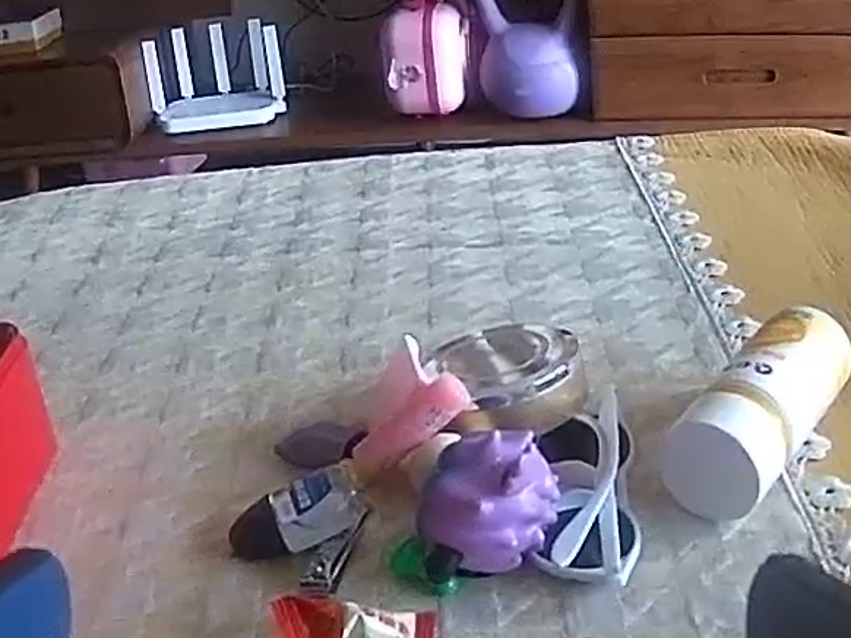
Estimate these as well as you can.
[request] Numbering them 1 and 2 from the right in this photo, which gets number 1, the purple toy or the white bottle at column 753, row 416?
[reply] the white bottle
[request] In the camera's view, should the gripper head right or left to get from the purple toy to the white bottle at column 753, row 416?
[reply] right
